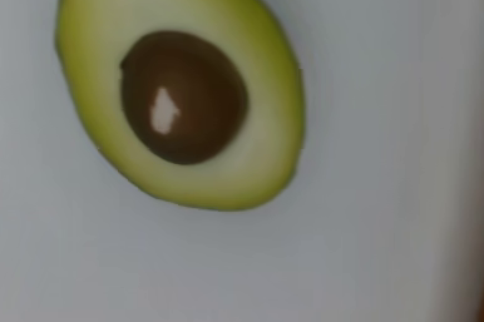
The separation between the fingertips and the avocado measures 86 mm.
